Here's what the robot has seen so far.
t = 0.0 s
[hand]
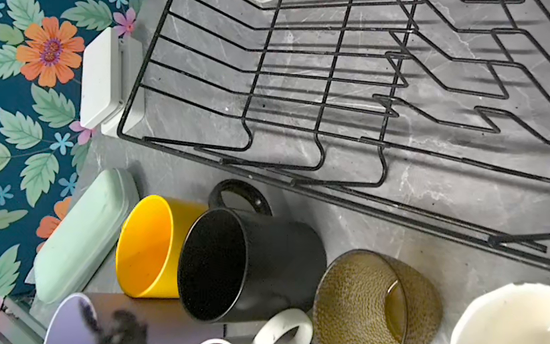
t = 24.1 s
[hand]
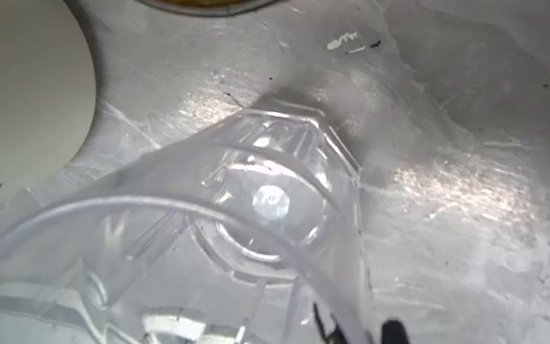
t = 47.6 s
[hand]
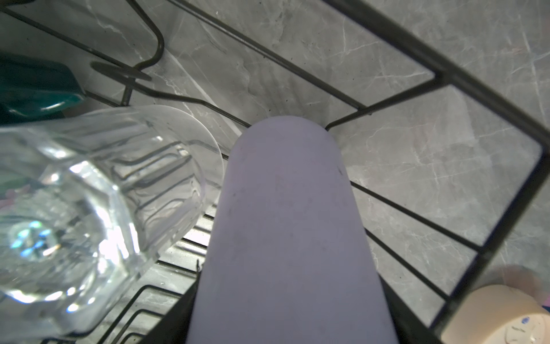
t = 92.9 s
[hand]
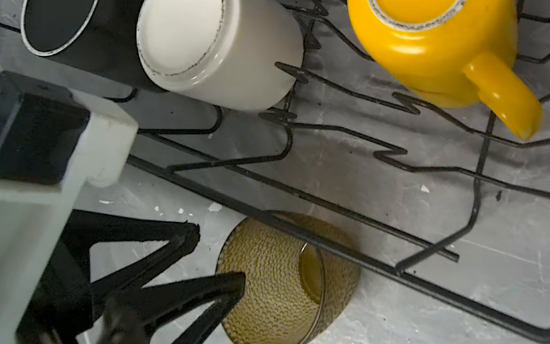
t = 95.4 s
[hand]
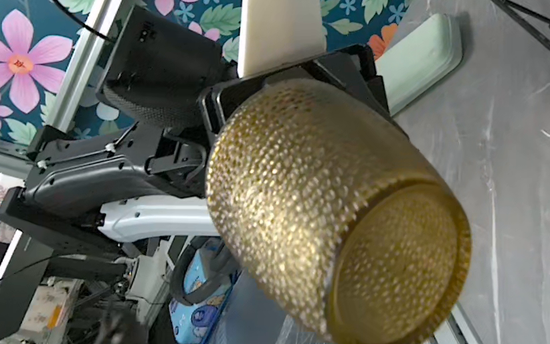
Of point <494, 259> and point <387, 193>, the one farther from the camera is point <494, 259>.
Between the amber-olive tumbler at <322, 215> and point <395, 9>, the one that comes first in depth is the amber-olive tumbler at <322, 215>.
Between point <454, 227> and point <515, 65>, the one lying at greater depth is point <515, 65>.
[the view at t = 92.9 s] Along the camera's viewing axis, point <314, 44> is 329 mm out.
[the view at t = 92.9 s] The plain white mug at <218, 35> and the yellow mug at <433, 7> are 135 mm apart.
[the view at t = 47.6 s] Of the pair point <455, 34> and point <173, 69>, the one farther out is point <455, 34>.
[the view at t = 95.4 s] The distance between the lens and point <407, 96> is 563 mm.
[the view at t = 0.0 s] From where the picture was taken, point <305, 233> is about 419 mm away.
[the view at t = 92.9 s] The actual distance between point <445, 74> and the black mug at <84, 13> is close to 238 mm.
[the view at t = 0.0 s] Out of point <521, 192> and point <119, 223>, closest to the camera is point <521, 192>.
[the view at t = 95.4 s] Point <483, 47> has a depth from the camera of 479 mm.
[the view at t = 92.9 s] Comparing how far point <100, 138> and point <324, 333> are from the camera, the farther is point <324, 333>.
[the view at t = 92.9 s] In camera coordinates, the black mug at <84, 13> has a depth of 311 mm.
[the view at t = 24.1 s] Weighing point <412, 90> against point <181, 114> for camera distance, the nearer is point <412, 90>.
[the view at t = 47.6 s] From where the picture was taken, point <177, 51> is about 147 mm away.
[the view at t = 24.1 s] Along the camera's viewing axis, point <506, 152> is 149 mm out.
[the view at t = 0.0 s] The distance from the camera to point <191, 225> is 430 mm.
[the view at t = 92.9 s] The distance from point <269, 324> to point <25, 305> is 136 mm.
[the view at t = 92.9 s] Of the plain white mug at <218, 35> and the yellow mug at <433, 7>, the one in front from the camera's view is the yellow mug.
